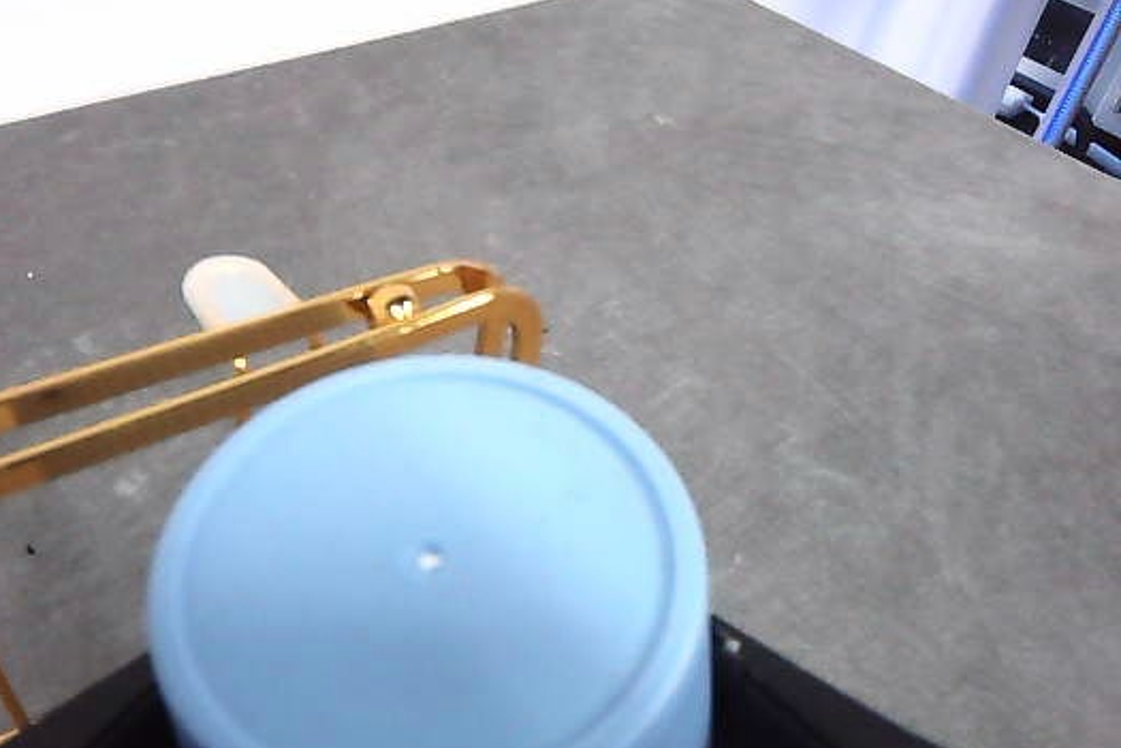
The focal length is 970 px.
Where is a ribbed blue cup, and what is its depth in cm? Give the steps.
Location: (430, 582)
Opposite edges: (157, 669), (708, 659)
Size in the image = √((708 − 157)² + (669 − 659)²) = 551 px
Real size ≈ 5.1 cm
Distance = focal length × real size / size in the image = 970 × 5.1 / 551 = 9.0 cm
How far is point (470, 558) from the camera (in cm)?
9.3
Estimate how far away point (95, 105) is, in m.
0.538
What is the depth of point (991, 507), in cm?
37.5
